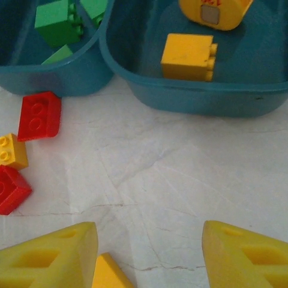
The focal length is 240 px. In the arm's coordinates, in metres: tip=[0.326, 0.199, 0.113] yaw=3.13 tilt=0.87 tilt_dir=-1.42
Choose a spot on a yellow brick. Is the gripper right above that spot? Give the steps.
Yellow brick: pixel (109, 275)
Spot straight below the gripper: (172, 237)
Gap right in the picture ≈ -0.046 m
Gap up in the picture ≈ -0.025 m
Picture right, in the arm's axes = (cos(yaw), sin(yaw)) = (cos(3.13), sin(3.13)) = (-1.000, 0.012)
Picture up, in the arm's axes = (-sin(yaw), cos(yaw)) = (-0.012, -1.000)
Move = gap right × picture right + gap up × picture up = -0.046 × (-1.000, 0.012) + (-0.025) × (-0.012, -1.000) = (0.046, 0.024) m
New position = tip + move = (0.326, 0.199) + (0.046, 0.024) = (0.372, 0.223) m
Distance to move = √(0.046² + 0.024²) = 0.052 m
Lined up (within 0.02 m)? 0.052 ≥ 0.02, so no
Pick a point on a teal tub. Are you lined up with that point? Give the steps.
Teal tub: pixel (220, 99)
Spot straight below the gripper: (172, 237)
Gap right in the picture ≈ 0.042 m
Gap up in the picture ≈ 0.089 m
Picture right, in the arm's axes = (cos(yaw), sin(yaw)) = (cos(3.13), sin(3.13)) = (-1.000, 0.012)
Picture up, in the arm's axes = (-sin(yaw), cos(yaw)) = (-0.012, -1.000)
Move = gap right × picture right + gap up × picture up = 0.042 × (-1.000, 0.012) + 0.089 × (-0.012, -1.000) = (-0.043, -0.088) m
New position = tip + move = (0.326, 0.199) + (-0.043, -0.088) = (0.283, 0.111) m
Distance to move = √((-0.043)² + (-0.088)²) = 0.098 m
Lined up (within 0.02 m)? 0.098 ≥ 0.02, so no
